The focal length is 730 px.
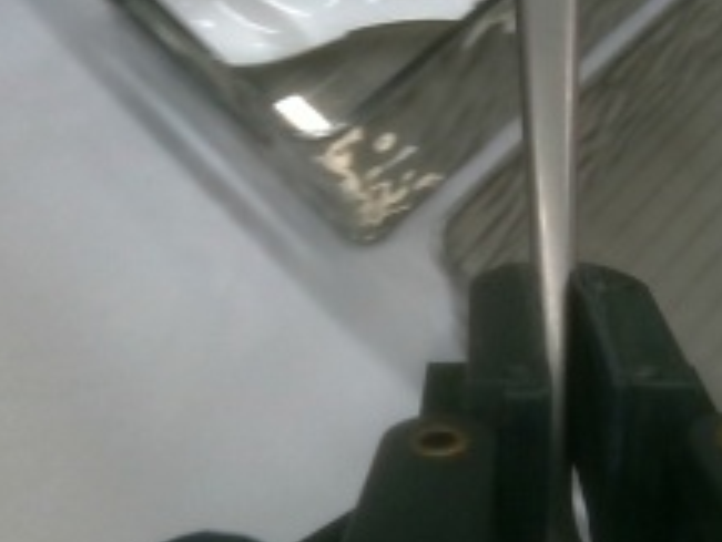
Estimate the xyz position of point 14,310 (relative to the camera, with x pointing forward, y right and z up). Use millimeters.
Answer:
(266, -114, -13)

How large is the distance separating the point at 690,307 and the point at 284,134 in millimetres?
141

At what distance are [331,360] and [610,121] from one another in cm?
13.0

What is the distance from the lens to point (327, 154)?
191mm

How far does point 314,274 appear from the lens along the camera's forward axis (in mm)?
253

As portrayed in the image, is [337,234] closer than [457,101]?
No

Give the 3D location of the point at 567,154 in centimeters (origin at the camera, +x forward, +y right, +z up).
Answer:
(8.6, 2.5, 1.4)

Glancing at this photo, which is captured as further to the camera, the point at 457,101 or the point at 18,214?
the point at 18,214

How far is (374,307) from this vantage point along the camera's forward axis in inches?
9.68

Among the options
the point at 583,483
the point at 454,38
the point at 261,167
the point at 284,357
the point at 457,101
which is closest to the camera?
the point at 583,483

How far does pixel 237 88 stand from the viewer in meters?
0.20

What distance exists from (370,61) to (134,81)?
9.0 cm

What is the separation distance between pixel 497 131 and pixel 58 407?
0.565 ft

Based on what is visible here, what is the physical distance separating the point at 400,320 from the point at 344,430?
0.04 m

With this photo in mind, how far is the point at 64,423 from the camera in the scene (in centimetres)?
25.0

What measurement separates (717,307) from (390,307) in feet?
0.36

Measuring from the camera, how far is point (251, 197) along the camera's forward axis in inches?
10.50

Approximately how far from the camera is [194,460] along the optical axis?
9.40 inches

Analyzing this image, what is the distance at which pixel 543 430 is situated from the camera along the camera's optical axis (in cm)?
7.2

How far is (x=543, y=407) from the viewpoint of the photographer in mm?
72

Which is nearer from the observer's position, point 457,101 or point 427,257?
point 457,101

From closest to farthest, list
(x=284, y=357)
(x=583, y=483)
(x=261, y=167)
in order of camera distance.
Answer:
(x=583, y=483), (x=284, y=357), (x=261, y=167)

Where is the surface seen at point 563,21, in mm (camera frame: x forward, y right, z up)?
(86, 25, 31)
